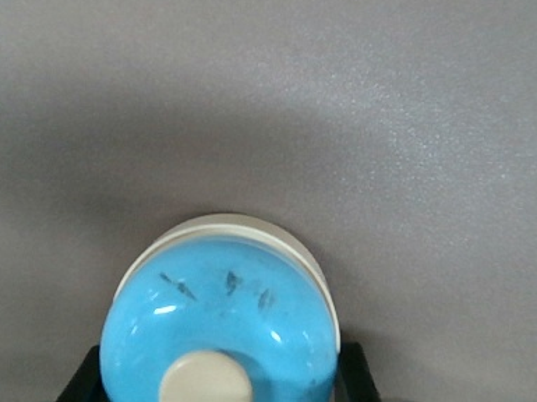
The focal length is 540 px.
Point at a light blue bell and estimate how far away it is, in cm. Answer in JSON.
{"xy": [218, 356], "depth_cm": 11.2}
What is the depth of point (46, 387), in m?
0.157
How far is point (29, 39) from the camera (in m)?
0.151
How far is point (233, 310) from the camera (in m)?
0.117
